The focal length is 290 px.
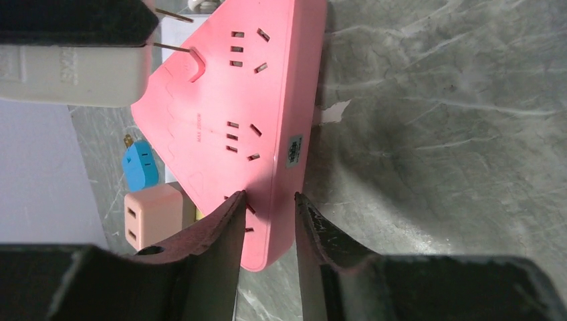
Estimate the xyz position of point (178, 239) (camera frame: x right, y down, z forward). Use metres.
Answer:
(-0.030, 0.022, 0.084)

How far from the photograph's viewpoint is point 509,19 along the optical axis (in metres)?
0.11

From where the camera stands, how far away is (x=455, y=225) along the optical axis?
0.13 m

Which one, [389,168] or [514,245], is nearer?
[514,245]

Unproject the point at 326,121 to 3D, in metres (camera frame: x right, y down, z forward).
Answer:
(0.026, -0.024, 0.169)

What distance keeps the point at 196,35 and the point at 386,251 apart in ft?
0.49

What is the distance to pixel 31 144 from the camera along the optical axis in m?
0.55

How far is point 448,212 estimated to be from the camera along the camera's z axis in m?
0.13

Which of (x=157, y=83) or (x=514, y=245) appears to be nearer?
(x=514, y=245)

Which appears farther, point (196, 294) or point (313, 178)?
point (313, 178)

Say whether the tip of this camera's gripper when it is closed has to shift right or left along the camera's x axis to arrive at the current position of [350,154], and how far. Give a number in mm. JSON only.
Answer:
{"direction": "right", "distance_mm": 44}

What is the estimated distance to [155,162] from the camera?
34.5 centimetres

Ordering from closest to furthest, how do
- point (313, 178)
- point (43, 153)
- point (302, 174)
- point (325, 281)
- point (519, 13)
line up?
1. point (325, 281)
2. point (519, 13)
3. point (302, 174)
4. point (313, 178)
5. point (43, 153)

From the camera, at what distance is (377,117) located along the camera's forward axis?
14.7 cm

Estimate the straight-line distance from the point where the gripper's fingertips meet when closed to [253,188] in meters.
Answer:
0.01

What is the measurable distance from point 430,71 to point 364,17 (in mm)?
44

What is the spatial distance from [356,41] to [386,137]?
0.168 feet

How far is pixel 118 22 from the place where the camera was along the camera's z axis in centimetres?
9.4

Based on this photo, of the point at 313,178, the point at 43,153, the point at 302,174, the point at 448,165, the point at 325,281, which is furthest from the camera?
the point at 43,153

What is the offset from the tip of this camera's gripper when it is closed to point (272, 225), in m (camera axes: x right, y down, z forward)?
(0.001, 0.015, -0.002)

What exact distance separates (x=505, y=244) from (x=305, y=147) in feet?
0.32

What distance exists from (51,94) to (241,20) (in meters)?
0.08

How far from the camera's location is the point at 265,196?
14.3 centimetres

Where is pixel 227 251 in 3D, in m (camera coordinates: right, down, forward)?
(-0.018, 0.029, 0.095)

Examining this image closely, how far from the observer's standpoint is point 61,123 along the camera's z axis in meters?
0.59

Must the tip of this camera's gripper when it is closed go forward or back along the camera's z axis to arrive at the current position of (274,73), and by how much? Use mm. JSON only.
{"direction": "back", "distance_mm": 25}
